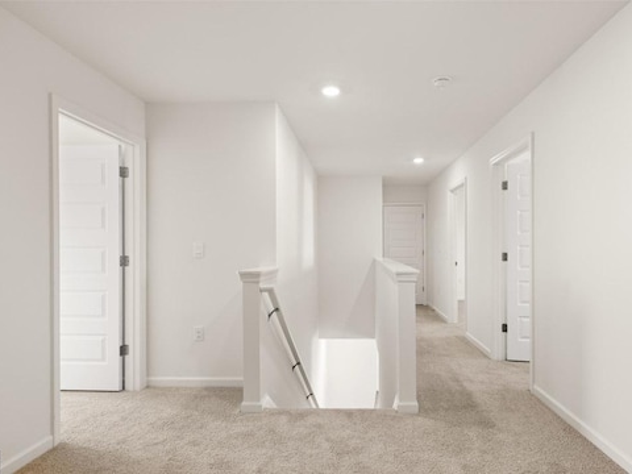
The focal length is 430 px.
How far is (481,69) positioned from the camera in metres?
2.82

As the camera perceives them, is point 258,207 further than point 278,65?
Yes

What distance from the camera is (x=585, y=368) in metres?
2.44

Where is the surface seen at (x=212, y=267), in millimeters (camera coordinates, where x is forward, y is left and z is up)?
(3641, 840, -254)

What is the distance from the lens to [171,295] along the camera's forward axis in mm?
3682

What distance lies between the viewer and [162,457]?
2424 mm

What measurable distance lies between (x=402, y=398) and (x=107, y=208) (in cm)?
268

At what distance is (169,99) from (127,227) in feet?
3.57

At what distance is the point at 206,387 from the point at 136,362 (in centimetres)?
58

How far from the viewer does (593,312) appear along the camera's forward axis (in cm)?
237

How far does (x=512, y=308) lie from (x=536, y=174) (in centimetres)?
155

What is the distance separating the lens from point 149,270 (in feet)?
12.2

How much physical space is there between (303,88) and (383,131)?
144 centimetres

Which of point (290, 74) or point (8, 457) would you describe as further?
point (290, 74)

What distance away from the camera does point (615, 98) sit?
2.14 m

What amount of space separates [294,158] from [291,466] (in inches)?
127

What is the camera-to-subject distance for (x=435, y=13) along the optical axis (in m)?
2.16

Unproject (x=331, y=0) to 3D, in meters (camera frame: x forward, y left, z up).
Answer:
(2.09, -0.08, 1.14)

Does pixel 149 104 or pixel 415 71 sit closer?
pixel 415 71

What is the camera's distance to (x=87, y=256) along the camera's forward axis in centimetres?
362

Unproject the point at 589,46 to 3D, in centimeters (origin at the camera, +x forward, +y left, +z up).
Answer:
(237, -157, 109)

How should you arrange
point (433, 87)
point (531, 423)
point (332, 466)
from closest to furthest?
point (332, 466) < point (531, 423) < point (433, 87)

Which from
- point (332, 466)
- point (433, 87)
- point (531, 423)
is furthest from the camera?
point (433, 87)
